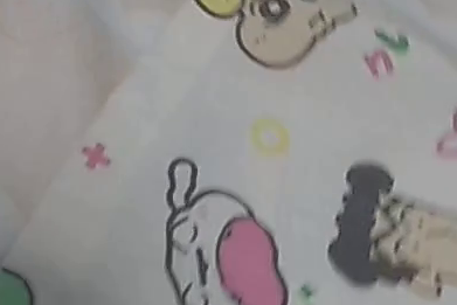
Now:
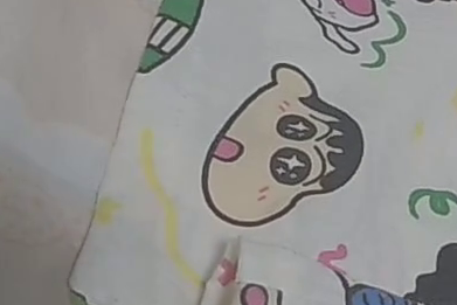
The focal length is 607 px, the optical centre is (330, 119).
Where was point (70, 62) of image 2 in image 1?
out of view
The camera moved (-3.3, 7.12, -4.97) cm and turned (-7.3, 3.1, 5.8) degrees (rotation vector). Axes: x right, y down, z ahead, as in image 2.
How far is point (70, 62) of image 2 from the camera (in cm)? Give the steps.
Match in image 1: out of view, so can't triangulate
Depth by eye ~ 15.0 cm
